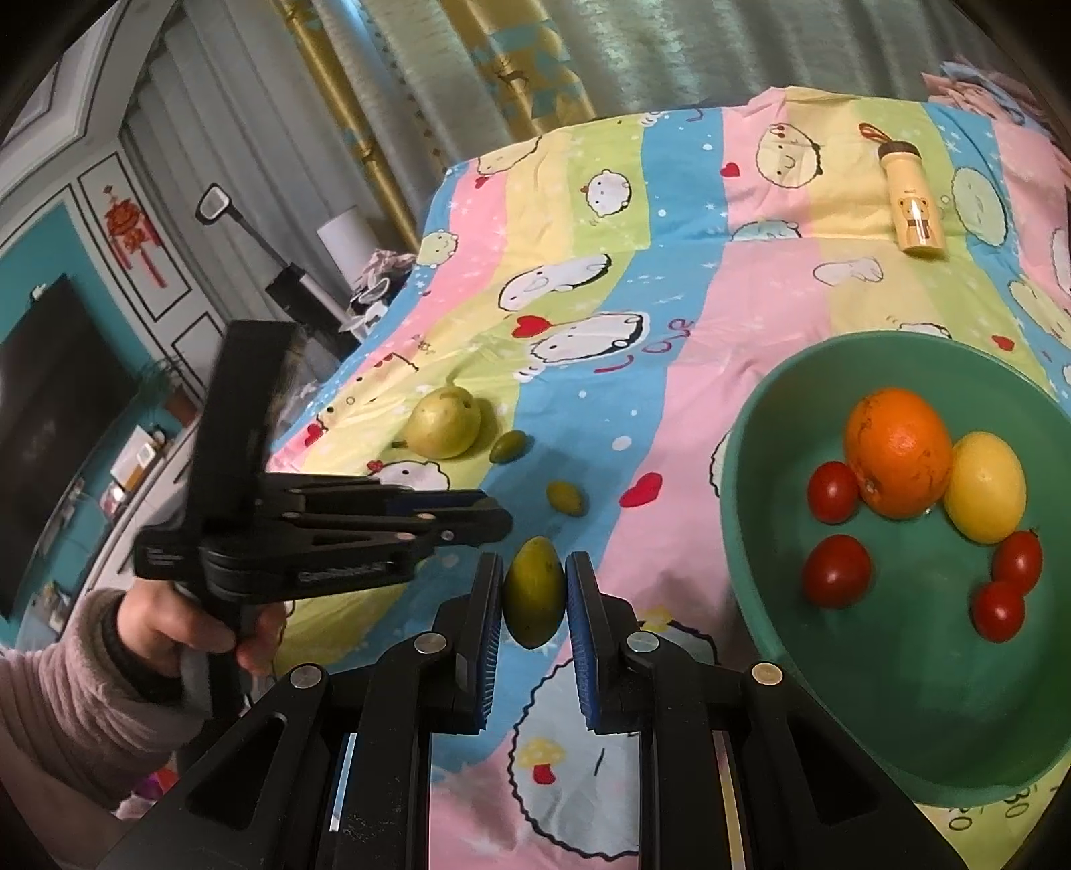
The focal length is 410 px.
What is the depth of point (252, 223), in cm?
129.5
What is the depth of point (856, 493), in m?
0.155
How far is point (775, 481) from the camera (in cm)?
16.8
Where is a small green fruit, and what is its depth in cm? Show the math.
Location: (511, 445)
Edges: (489, 458), (527, 435)
Apparent size = sqrt((527 - 489)**2 + (458 - 435)**2) = 44 px
Physical size ~ 3.3 cm
Distance = focal length * physical size / apparent size = 410 * 3.3 / 44 = 30.8 cm
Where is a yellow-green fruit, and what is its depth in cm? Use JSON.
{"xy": [533, 590], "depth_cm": 11.0}
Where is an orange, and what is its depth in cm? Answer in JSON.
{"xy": [883, 418], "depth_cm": 13.5}
